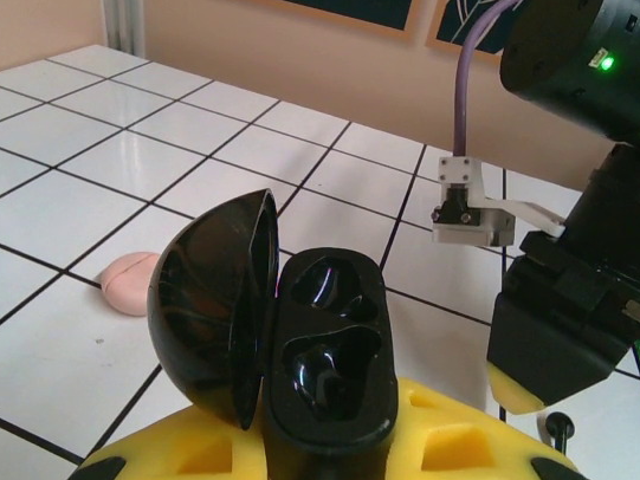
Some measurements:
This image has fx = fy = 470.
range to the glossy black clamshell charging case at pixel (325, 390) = 7 centimetres
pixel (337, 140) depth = 56 centimetres
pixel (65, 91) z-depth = 53 centimetres
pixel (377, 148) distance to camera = 56 centimetres
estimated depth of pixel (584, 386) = 23 centimetres
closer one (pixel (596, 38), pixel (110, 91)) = Pixel (596, 38)
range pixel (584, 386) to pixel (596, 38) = 16 centimetres
